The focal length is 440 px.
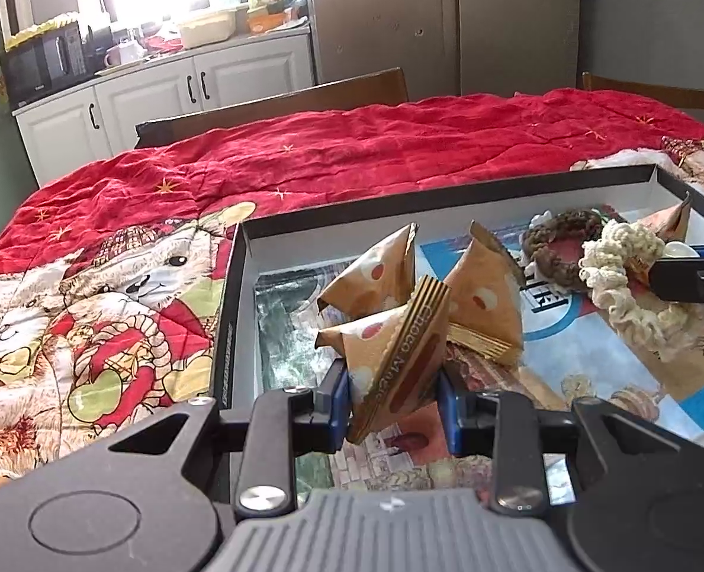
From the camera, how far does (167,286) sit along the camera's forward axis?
0.287 m

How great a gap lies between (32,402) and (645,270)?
0.340 meters

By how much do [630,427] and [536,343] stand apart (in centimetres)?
13.3

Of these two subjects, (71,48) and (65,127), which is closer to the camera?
(71,48)

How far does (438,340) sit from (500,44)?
4.658 ft

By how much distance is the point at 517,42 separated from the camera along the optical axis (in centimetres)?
121.8

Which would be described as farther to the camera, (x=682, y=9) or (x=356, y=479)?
(x=682, y=9)

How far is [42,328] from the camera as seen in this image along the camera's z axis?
26.6 centimetres

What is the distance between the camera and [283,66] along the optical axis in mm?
1520

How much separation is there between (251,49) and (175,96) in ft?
1.153

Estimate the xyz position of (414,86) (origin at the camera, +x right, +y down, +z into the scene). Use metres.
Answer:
(0.190, -0.630, 1.285)

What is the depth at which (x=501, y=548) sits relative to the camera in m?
0.049

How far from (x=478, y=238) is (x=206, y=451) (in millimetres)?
154

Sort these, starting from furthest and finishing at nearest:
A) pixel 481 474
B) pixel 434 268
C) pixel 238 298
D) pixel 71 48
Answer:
pixel 71 48 > pixel 434 268 > pixel 238 298 > pixel 481 474

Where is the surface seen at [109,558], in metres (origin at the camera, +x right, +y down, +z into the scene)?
(-0.034, 0.037, 0.045)

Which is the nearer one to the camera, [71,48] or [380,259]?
[380,259]

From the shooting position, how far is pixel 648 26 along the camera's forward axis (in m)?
0.942

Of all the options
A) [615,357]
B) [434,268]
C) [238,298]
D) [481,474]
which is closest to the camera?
[481,474]

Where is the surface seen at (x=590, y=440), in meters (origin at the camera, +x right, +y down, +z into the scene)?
(0.046, 0.031, 0.074)

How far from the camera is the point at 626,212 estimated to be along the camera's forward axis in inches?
11.44

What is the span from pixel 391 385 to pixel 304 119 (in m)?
0.435

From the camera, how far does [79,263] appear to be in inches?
12.77

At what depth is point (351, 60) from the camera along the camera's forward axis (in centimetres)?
122.2
